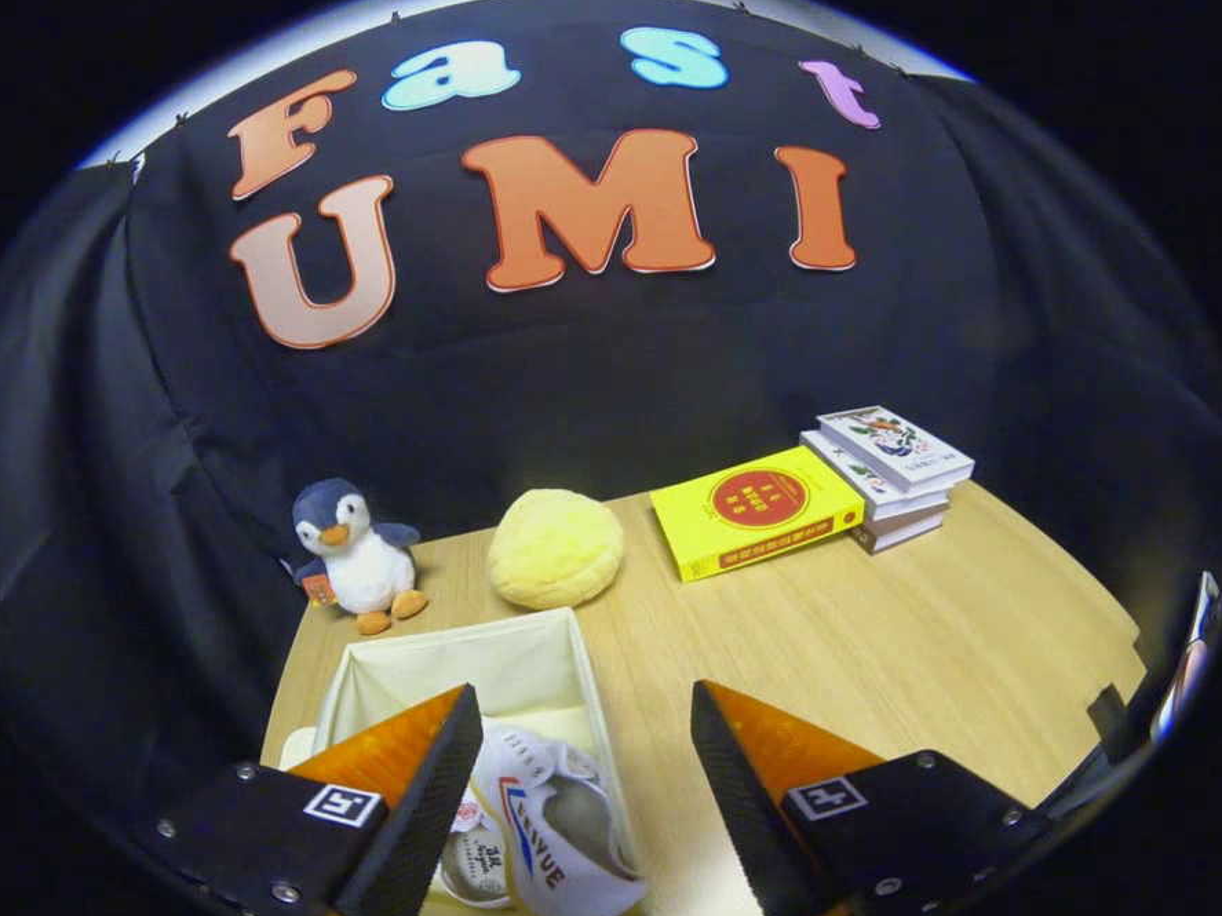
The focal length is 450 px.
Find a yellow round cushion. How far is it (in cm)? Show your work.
Pixel: (555, 548)
Endpoints: (488, 550), (624, 550)
Size in the image = 624 - 488 = 136 px
Actual size ≈ 15.8 cm
Distance = focal length * actual size / size in the image = 450 * 15.8 / 136 = 52.3 cm
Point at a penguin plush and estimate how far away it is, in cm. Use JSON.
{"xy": [357, 553], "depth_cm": 51.3}
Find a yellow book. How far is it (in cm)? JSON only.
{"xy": [758, 510], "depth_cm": 56.2}
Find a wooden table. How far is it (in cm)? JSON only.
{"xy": [925, 642], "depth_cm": 37.6}
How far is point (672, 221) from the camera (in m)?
0.544
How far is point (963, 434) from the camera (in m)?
0.791
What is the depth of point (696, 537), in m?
0.558
